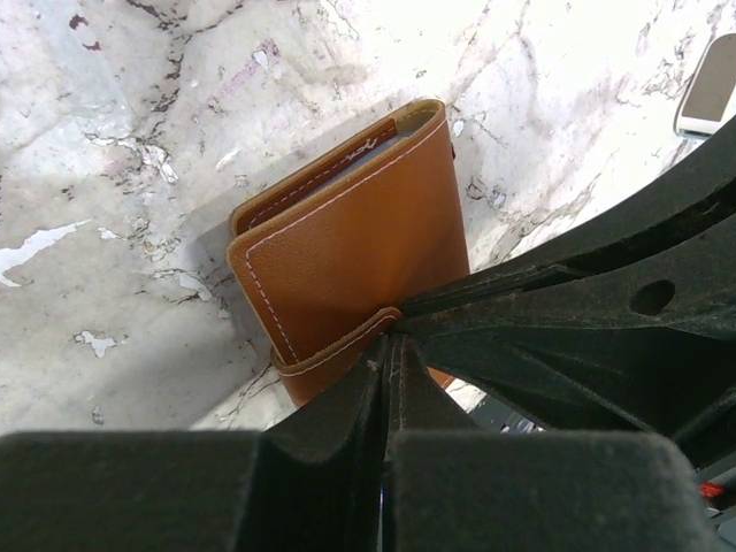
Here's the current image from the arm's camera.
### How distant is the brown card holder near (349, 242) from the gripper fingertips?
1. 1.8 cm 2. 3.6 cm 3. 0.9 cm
2

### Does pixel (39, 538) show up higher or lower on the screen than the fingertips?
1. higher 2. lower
2

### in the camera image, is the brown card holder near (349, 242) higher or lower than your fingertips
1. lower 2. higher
2

